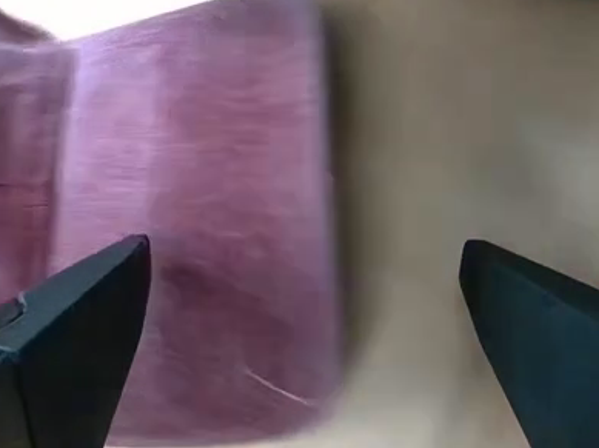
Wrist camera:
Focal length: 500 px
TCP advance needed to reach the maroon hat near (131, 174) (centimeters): 2.3
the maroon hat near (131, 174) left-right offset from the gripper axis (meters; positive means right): -0.046
